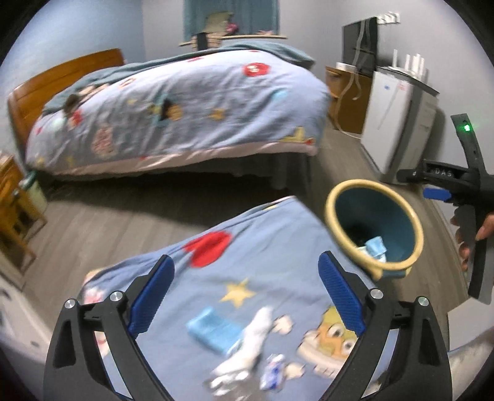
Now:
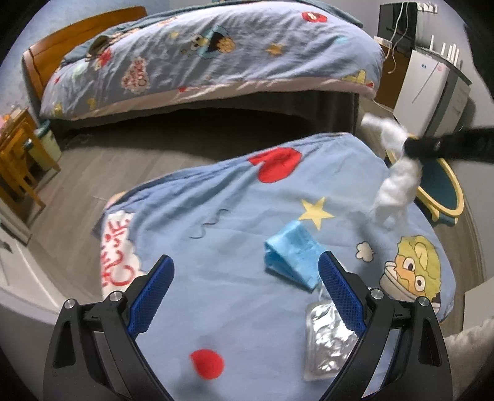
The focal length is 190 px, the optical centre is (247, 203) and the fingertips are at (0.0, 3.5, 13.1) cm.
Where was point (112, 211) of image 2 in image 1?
[89, 286]
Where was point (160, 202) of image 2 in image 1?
[121, 284]
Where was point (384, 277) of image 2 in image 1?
[301, 347]
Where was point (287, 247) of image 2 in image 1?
[201, 329]
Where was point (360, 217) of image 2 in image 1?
[282, 293]
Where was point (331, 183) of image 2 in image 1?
[256, 263]
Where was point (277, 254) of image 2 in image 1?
[194, 333]
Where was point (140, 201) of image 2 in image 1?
[108, 281]
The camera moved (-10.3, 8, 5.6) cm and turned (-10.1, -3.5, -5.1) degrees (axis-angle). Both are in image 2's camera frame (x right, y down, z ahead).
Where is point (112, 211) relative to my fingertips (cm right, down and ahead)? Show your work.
Match in image 1: (89, 286)
Lens distortion: too large to triangulate
Estimated depth ≈ 24.7 cm
Right of the camera ≈ -21.3 cm
Down from the camera ≈ 1.2 cm
Offset = (right, down, depth) − fingertips = (-21.3, 1.2, 24.7) − (0.0, 3.5, 13.1) = (-21.3, -2.3, 11.6) cm
Is that point where the fingertips would close? no
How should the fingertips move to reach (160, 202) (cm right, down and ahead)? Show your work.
Match in image 1: (121, 284)
Lens distortion: too large to triangulate
Estimated depth ≈ 24.7 cm
Right of the camera ≈ -12.1 cm
Down from the camera ≈ -0.1 cm
Offset = (right, down, depth) − fingertips = (-12.1, -0.1, 24.7) − (0.0, 3.5, 13.1) = (-12.1, -3.6, 11.6) cm
Is that point where the fingertips would close? no
